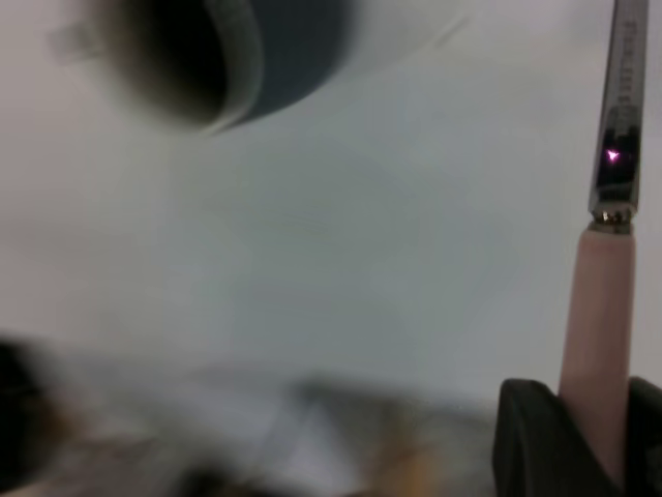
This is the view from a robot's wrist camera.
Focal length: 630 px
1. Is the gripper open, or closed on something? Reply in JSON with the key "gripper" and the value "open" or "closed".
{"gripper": "closed"}
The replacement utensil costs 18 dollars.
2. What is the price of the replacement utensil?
18 dollars
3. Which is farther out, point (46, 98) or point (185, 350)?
point (185, 350)
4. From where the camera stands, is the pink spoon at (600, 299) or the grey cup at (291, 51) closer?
pink spoon
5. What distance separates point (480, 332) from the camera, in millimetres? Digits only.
376
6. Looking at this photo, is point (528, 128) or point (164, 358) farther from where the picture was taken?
point (164, 358)
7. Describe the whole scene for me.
A black gripper holds a utensil with a pink handle and a shiny metal end. Behind it is a blurry pale surface with a dark, round, open-topped container on it. More blurred, darker clutter shows along the bottom of the view.
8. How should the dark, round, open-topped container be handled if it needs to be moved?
Grip it gently around its sides and keep it steady so it doesn't tip over.
